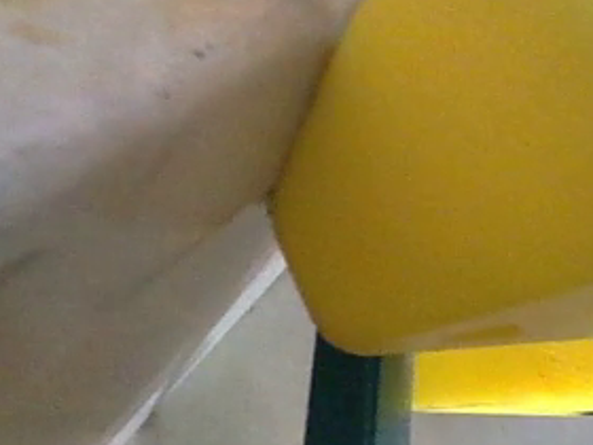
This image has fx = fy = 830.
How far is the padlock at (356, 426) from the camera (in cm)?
9.4
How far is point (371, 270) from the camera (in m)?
0.06
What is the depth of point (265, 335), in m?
0.15
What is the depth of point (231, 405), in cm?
14.1
